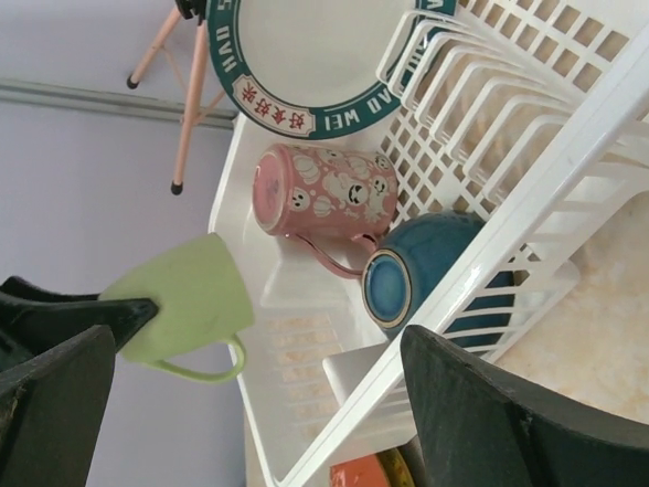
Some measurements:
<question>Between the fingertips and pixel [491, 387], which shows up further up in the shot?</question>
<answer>In the shot, the fingertips appear further up.</answer>
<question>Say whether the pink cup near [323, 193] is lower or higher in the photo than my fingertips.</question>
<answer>The pink cup near [323, 193] is higher in the photo.</answer>
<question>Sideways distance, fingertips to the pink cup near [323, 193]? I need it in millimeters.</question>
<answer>Around 51 mm to the right.</answer>
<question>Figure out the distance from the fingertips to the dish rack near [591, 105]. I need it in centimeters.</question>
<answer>The dish rack near [591, 105] is 13.7 cm away.</answer>
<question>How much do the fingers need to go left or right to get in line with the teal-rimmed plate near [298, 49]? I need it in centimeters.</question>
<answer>It comes to 2.7 cm to the right.</answer>
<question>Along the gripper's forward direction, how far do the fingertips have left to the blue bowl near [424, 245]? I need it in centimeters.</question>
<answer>Roughly 15.6 cm.</answer>
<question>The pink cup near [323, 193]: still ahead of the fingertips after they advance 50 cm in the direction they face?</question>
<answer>No</answer>
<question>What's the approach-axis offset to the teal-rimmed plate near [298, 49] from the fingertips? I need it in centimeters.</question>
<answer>It's 29.6 cm.</answer>
